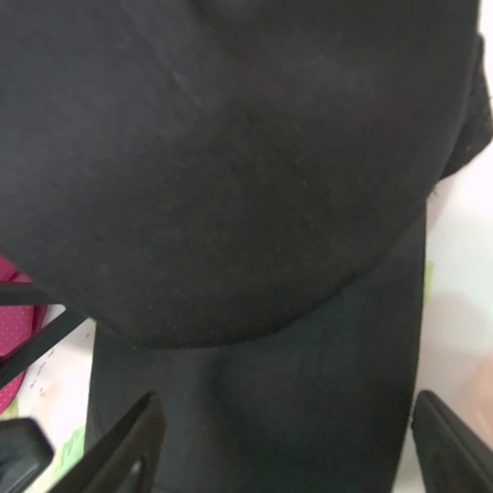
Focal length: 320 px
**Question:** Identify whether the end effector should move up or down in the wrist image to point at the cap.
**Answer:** up

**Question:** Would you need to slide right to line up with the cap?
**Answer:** no

